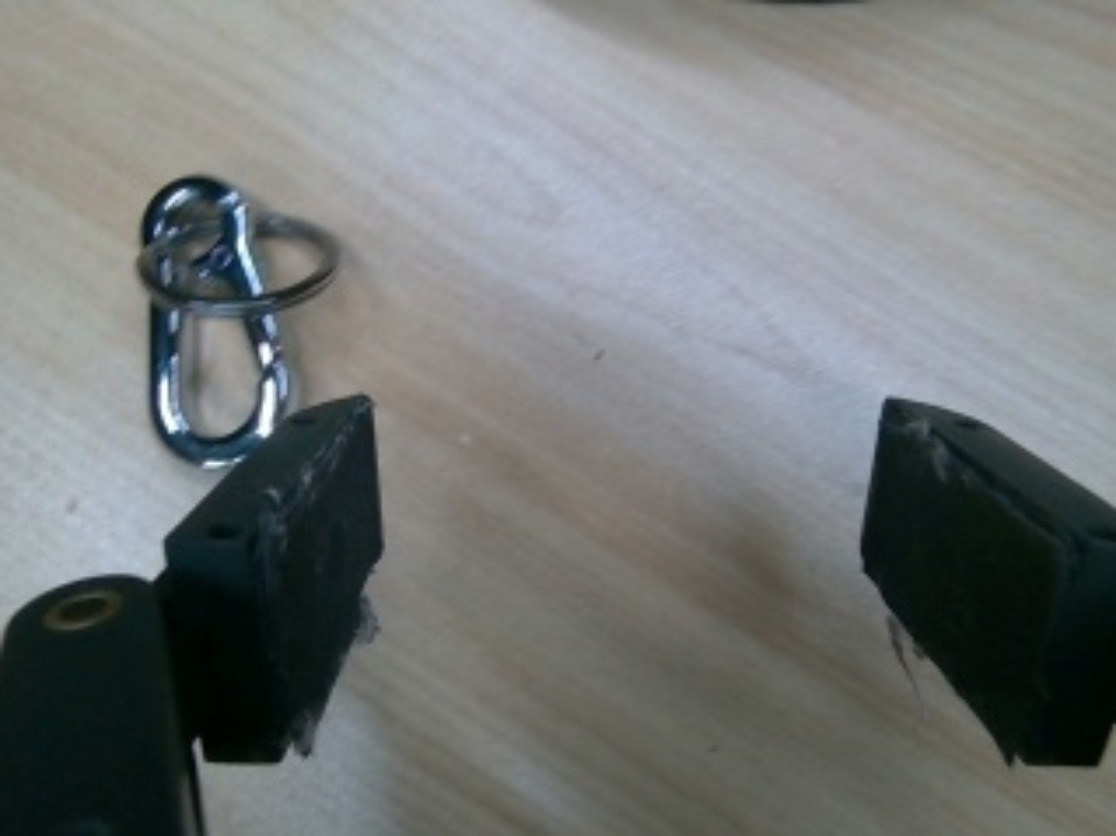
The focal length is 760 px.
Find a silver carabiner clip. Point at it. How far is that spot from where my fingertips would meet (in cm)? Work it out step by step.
Where the fingertips would meet: pixel (622, 463), depth ~ 11.2 cm
Silver carabiner clip: pixel (201, 222), depth ~ 12.6 cm
Forward = object depth - fingertip depth = 12.6 - 11.2 = 1.4 cm
Right of the fingertips ~ -6.9 cm
Down from the fingertips ~ -3.9 cm
Straight-line distance = sqrt(forward**2 + right**2 + down**2) = sqrt(1.4**2 + (-6.9)**2 + (-3.9)**2) = 8.0 cm
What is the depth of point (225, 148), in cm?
13.3
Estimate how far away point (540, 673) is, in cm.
11.6
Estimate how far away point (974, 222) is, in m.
0.131
